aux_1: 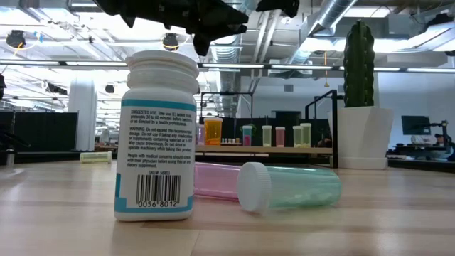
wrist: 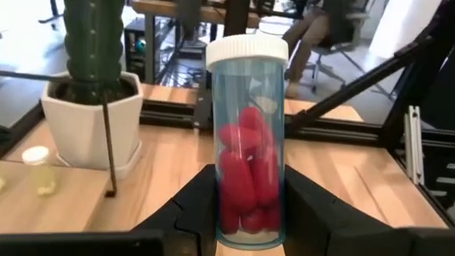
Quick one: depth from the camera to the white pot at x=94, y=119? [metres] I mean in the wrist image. 0.351 m
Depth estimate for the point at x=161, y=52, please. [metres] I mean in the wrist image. 2.418 m
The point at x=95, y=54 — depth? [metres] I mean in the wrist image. 0.343 m
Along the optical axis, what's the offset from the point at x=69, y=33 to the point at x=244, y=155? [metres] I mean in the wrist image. -0.245 m
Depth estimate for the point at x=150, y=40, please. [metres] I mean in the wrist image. 1.704 m
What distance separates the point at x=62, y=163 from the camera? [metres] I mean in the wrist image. 0.420 m
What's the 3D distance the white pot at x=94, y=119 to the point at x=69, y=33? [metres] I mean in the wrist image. 0.108 m
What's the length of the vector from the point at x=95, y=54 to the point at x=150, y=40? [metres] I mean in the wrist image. 1.468 m
